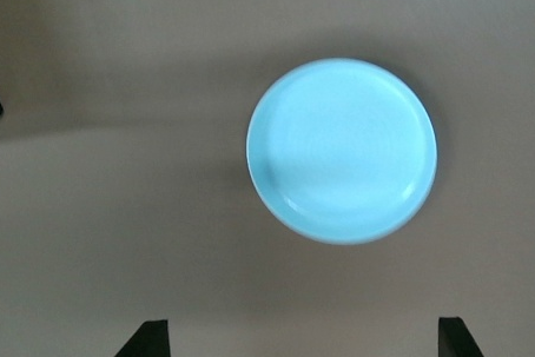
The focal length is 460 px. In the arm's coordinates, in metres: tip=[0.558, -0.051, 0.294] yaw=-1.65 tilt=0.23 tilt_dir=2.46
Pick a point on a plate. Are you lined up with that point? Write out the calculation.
Plate: at (342, 152)
Going straight down, the gripper lands at: (359, 130)
Gap right in the image: about -0.017 m
Gap up in the image: about -0.022 m
Image right, in the arm's axes = (cos(yaw), sin(yaw)) = (cos(-1.65), sin(-1.65)) = (-0.079, -0.997)
Image up, in the arm's axes = (-sin(yaw), cos(yaw)) = (0.997, -0.079)
Move = gap right * image right + gap up * image up = -0.017 * (-0.079, -0.997) + (-0.022) * (0.997, -0.079) = (-0.021, 0.019) m
Goal = tip + move = (0.558, -0.051) + (-0.021, 0.019) = (0.537, -0.032) m
Length of the move = sqrt((-0.021)^2 + 0.019^2) = 0.028 m
Lined up (within 0.02 m)? 0.028 >= 0.02, so no
